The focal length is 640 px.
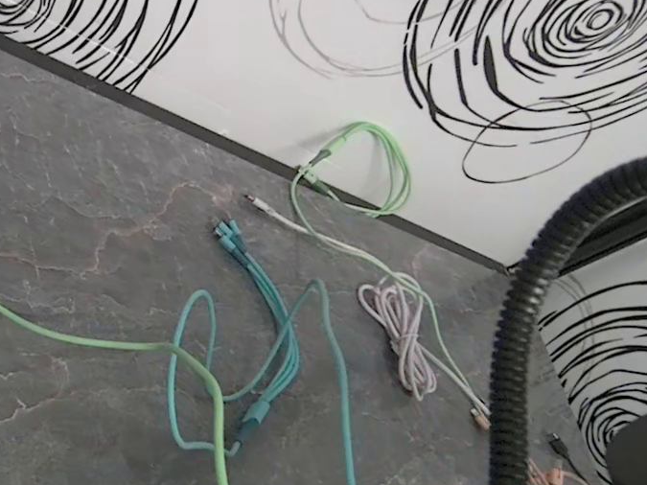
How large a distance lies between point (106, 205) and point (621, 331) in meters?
0.696

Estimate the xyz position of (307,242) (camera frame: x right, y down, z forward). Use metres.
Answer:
(-0.020, 0.001, 0.638)

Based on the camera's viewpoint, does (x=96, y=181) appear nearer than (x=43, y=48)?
Yes

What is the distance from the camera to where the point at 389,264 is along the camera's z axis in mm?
734

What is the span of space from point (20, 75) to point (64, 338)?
0.207 metres

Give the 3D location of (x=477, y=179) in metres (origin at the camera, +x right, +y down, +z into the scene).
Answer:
(0.154, -0.065, 0.835)

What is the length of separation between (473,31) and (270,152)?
0.200 m

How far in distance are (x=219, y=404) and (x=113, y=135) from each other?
0.710 feet

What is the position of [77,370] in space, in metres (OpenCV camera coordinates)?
(-0.148, 0.074, 0.373)

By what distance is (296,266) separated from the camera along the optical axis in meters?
0.607

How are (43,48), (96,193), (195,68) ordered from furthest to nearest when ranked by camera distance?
(195,68) → (43,48) → (96,193)

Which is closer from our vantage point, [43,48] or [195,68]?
[43,48]

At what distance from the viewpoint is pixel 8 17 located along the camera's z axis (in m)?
0.483

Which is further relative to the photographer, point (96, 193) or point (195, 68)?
point (195, 68)

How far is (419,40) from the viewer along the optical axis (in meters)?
0.648

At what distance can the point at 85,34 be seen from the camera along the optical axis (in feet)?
1.716

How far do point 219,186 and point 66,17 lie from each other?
19.0cm

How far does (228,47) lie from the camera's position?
1.927 feet

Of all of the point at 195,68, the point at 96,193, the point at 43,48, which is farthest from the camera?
the point at 195,68

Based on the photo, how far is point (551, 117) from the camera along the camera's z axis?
782mm

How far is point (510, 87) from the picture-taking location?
0.728 meters

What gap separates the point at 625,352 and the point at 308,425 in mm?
541

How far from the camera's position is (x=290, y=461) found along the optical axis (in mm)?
485
